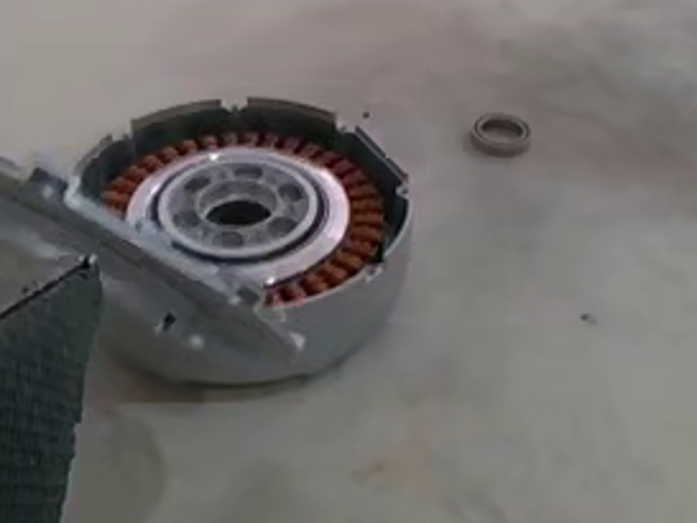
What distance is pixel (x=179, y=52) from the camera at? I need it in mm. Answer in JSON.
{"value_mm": 350}
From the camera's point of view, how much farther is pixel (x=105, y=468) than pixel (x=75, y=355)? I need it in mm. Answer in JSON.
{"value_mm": 118}
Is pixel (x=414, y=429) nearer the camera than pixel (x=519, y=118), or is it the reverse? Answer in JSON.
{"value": "pixel (x=414, y=429)"}
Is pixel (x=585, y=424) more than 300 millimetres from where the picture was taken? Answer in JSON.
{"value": false}
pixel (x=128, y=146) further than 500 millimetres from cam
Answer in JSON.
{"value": false}
